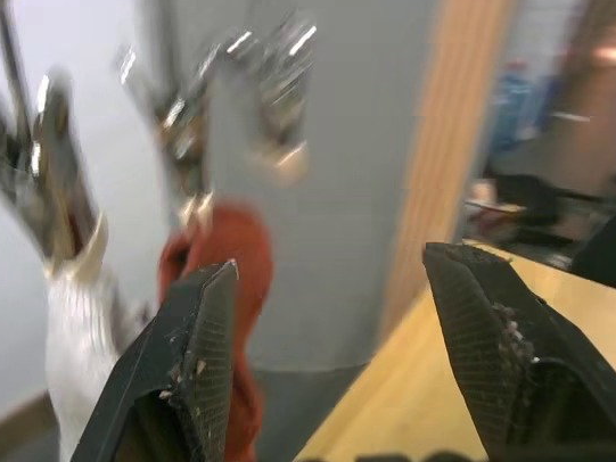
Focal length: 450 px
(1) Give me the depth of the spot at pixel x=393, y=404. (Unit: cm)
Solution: Approx. 28.1 centimetres
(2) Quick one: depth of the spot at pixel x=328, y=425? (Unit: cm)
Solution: Approx. 26.5 centimetres
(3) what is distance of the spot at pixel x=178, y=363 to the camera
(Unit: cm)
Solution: Approx. 6.6 centimetres
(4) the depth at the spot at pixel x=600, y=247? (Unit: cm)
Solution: Approx. 85.9 centimetres
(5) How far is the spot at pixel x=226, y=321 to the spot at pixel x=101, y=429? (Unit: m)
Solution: Approx. 0.035 metres
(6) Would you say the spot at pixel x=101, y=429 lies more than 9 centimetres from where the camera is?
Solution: Nope
